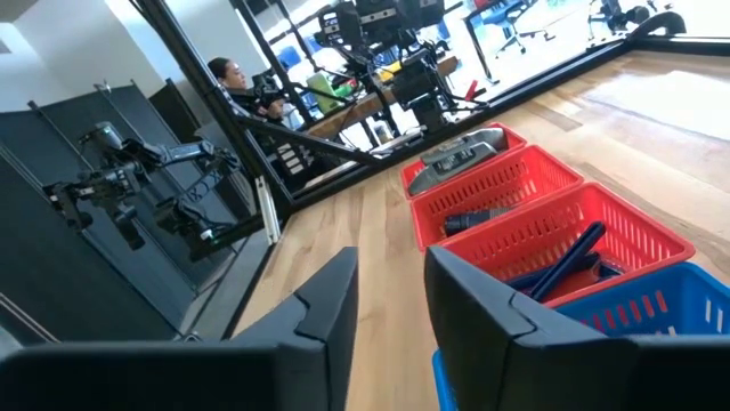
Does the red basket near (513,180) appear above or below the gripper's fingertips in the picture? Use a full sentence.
The red basket near (513,180) appears above the gripper's fingertips in the picture.

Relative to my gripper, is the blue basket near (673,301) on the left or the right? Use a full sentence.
Compared with the jaws, the blue basket near (673,301) is off to the right.

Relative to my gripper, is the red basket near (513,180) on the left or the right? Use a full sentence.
Compared with the jaws, the red basket near (513,180) is off to the right.

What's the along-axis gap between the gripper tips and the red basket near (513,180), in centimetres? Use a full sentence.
The remaining forward travel before the fingers are even with the red basket near (513,180) is 30.6 cm.

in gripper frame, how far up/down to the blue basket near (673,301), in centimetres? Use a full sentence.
For the arm to point straight at the blue basket near (673,301), its up/down shift in gripper coordinates is 6.9 cm down.

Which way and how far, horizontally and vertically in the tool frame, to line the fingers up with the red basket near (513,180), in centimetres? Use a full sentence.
Aligning the claw with the red basket near (513,180) in gripper coordinates takes 15.7 cm right and 6.5 cm down.

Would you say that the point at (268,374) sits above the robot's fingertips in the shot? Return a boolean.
False.

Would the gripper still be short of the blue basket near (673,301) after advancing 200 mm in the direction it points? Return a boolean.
false

